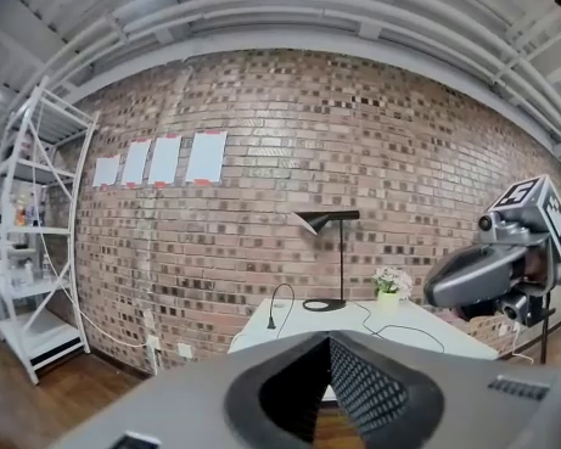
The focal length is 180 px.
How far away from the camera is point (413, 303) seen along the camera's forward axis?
2.421 ft

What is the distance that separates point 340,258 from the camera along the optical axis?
0.887 meters

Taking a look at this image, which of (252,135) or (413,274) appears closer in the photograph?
(413,274)

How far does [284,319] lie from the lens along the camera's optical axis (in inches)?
26.22

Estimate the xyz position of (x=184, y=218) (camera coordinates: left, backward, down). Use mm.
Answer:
(536, -1014, -39)

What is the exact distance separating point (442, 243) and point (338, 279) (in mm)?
676

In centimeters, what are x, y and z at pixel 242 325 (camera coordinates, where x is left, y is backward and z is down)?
(22.2, -91.9, 53.3)

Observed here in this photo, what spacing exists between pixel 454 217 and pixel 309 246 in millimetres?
929

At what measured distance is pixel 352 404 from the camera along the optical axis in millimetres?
58

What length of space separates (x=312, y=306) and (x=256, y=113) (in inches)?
42.89

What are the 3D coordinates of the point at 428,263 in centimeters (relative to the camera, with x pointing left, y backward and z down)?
(-83.8, -81.4, 21.8)

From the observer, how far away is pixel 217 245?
0.975 m

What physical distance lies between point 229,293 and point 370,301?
750mm

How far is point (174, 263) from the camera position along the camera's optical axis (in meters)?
1.000

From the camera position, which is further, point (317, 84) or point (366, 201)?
point (317, 84)

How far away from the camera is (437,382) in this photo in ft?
0.096

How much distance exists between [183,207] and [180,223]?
0.087 m

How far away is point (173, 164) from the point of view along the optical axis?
1.055 meters

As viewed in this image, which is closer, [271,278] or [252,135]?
[271,278]

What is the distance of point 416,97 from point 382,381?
154.6 centimetres

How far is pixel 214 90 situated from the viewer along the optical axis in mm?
1074
